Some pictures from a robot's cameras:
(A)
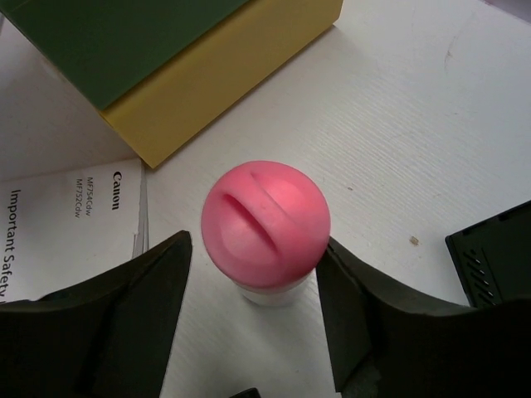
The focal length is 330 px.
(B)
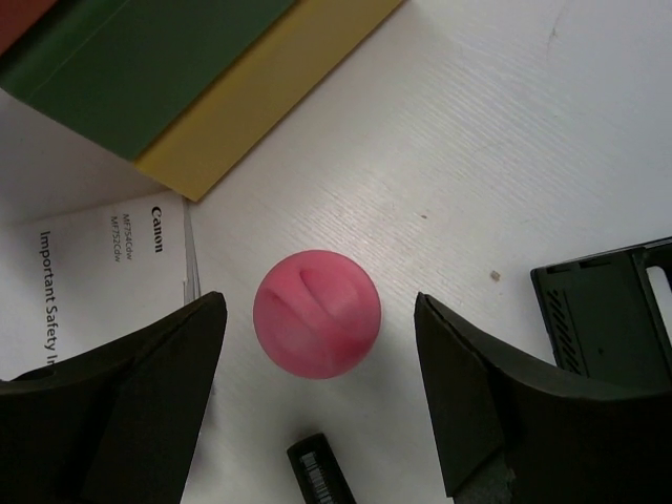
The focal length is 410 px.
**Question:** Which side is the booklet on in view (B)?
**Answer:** left

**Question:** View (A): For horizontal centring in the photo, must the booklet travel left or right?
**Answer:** right

